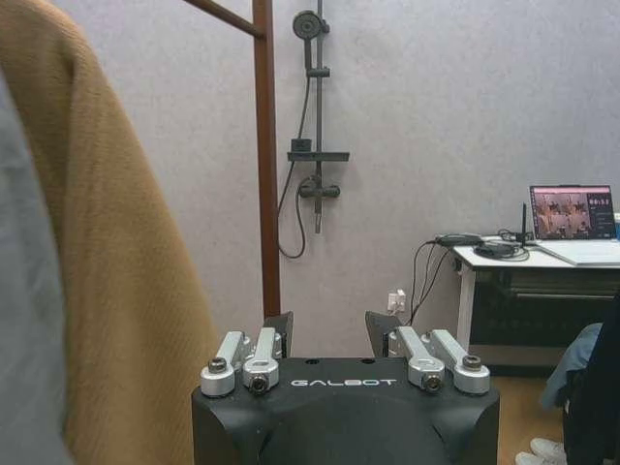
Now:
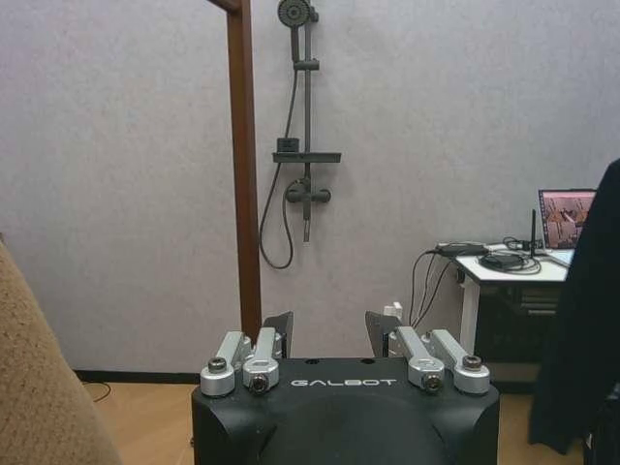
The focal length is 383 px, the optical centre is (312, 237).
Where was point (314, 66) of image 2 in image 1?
[325, 73]
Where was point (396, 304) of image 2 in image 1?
[399, 291]
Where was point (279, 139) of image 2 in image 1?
[293, 140]
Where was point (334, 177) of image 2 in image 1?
[343, 174]
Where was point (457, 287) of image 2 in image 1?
[455, 274]
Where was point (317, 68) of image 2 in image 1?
[327, 75]
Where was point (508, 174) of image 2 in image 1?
[503, 172]
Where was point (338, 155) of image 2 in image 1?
[347, 154]
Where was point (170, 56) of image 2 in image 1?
[194, 65]
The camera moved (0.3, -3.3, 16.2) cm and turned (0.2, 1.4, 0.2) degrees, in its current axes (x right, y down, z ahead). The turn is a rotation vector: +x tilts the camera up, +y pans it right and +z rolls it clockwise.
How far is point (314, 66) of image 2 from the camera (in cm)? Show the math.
In image 1: (325, 73)
Lens distortion: small
With the camera's turn undone = (325, 73) rotated by (-0.2, -1.4, -0.2) degrees = (315, 75)
Parallax in y = 75 - 66 = 9 px, too small to triangulate
Depth ~ 153.4 cm
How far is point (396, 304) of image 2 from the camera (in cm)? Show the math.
In image 1: (399, 291)
Lens distortion: small
With the camera's turn undone = (399, 291) rotated by (-0.2, -1.4, -0.2) degrees = (389, 292)
Parallax in y = 292 - 304 = -12 px
Pixels from centre = 292 - 237 = 55 px
Depth = (focal length * move down - pixels from centre * move ahead) / parallax = (383 * (-3.3) - 55 * 16.2) / (-12) = (-1263.9 - 891) / (-12) = -2154.9 / (-12) = 179.6 cm
